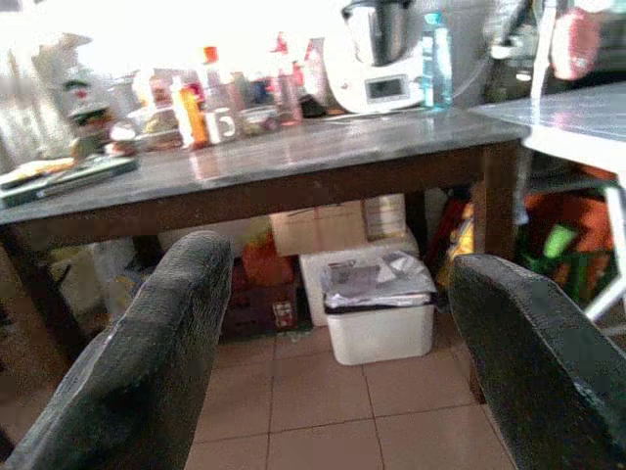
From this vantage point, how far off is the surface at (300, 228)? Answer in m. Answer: The surface at (300, 228) sits about 1.304 metres away.
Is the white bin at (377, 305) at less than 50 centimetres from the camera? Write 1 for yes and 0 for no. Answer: 0
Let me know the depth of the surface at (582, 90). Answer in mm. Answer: 1011 millimetres.
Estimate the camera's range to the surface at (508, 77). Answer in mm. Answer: Somewhere near 1174 millimetres.
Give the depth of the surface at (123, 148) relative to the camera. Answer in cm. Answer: About 114.5 centimetres.
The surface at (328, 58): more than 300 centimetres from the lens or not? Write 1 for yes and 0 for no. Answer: 0
